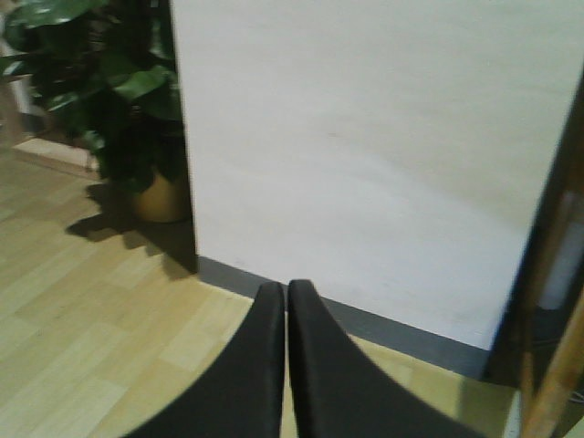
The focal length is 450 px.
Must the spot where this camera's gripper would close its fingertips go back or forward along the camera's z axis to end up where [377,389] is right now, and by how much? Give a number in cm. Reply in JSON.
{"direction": "back", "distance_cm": 5.0}

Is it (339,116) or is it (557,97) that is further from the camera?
(339,116)

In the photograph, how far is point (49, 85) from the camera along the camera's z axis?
1512 mm

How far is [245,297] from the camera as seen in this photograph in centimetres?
149.0

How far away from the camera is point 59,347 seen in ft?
4.246

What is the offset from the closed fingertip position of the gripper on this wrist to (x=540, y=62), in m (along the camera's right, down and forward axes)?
(0.471, -0.281, 0.709)

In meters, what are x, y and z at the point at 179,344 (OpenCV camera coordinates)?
(-0.297, 0.419, 1.313)

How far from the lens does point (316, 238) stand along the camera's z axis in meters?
1.245

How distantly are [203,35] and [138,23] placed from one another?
38.5 cm

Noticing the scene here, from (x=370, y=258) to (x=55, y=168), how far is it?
1749mm

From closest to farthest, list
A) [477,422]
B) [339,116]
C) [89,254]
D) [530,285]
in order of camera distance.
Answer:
[339,116]
[477,422]
[530,285]
[89,254]

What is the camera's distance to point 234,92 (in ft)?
3.731

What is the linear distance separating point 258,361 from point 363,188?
1049mm

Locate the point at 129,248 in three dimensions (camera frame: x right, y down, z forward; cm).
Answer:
(-57.5, 18.4, 170.7)

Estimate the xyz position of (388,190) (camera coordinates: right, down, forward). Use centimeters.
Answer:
(25.5, -2.3, 108.1)

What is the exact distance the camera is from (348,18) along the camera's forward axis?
36.83 inches

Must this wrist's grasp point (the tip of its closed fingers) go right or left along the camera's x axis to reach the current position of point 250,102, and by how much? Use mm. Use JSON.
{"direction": "left", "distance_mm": 79}

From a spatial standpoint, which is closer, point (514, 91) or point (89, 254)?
point (514, 91)

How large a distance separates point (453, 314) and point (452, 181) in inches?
15.10

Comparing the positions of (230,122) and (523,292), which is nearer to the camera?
(230,122)

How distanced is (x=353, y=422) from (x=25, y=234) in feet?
6.527

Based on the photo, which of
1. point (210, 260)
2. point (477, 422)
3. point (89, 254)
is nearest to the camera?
point (477, 422)

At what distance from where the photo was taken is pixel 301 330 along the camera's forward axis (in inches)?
3.66

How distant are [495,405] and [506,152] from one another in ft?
2.219

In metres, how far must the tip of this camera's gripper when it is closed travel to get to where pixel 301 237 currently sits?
1.150

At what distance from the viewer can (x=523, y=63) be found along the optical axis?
843 mm

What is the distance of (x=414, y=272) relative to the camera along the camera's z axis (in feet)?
3.804
